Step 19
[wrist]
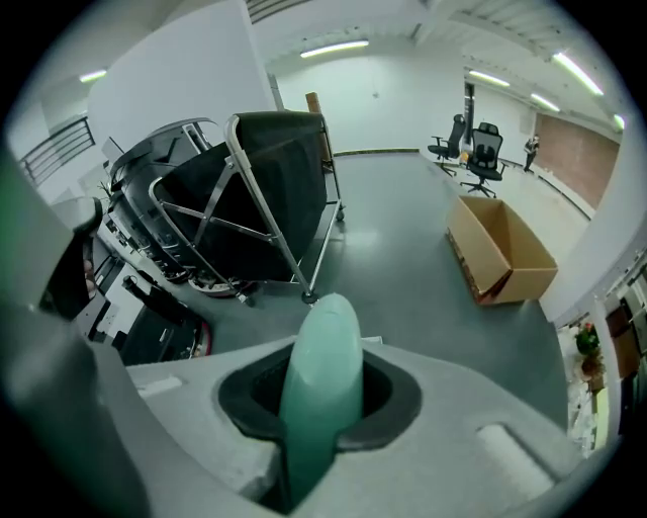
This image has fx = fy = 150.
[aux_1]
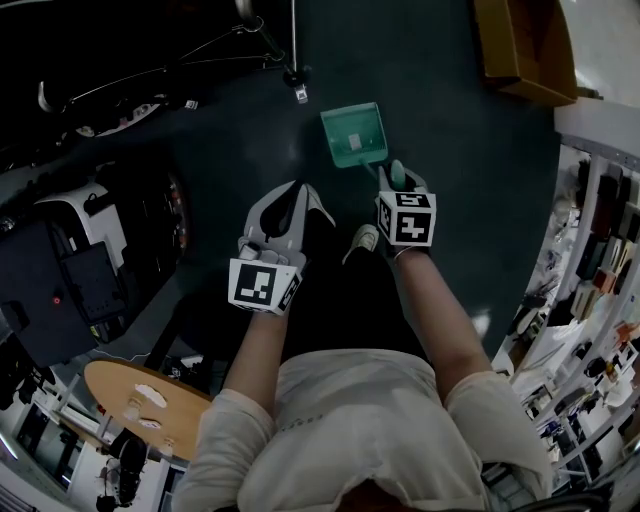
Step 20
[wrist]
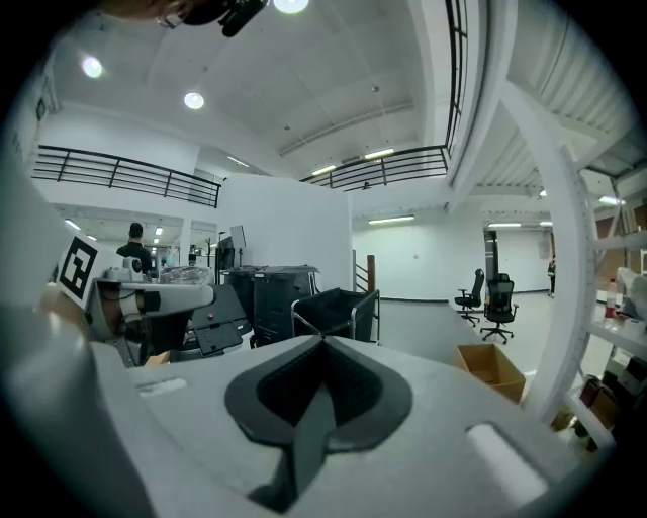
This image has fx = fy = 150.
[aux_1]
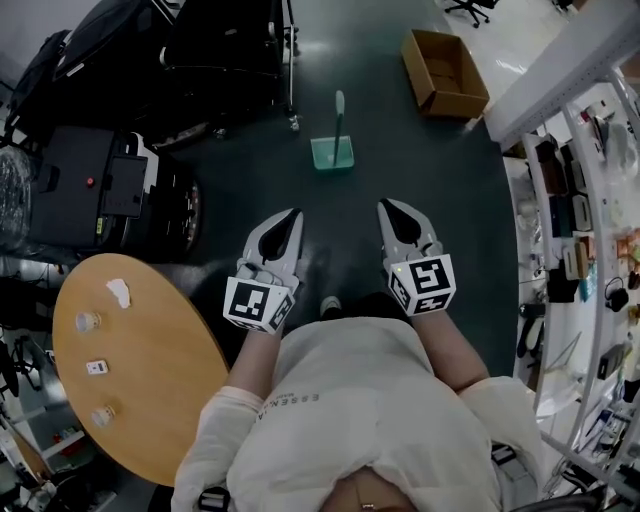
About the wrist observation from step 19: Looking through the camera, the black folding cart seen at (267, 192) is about 15 inches away.
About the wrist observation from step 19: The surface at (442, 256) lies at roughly 33 inches from the camera.
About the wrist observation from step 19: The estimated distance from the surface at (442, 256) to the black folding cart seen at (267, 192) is 41 inches.
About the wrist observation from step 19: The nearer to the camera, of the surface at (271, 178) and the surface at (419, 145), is the surface at (271, 178).
